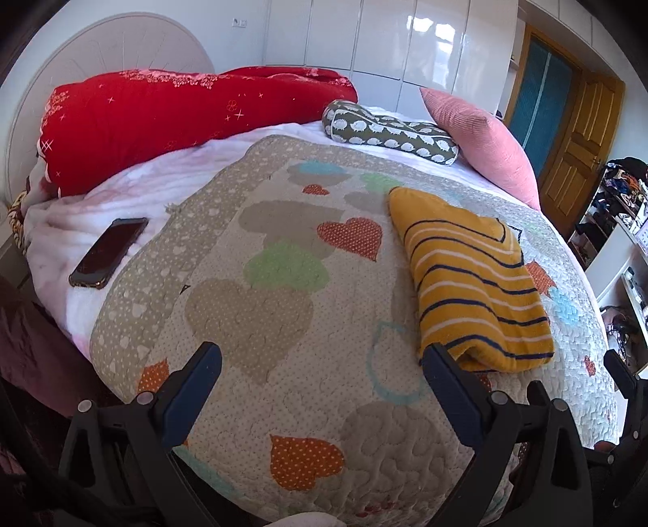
Prompt: Please report how much more distance separates the camera from the pink blanket @ (x=170, y=178) than from the dark phone @ (x=109, y=251).
Response: Approx. 15.1 centimeters.

Prompt: How far do you reckon the heart-patterned quilt @ (x=259, y=308) is from the pink pillow @ (x=482, y=142)?
Response: Approx. 62.2 centimeters.

Prompt: Is the heart-patterned quilt @ (x=259, y=308) nearer than 12 centimeters to the camera or not?
Response: No.

Prompt: Point (x=503, y=331): less than 10 centimeters from camera?
Response: No.

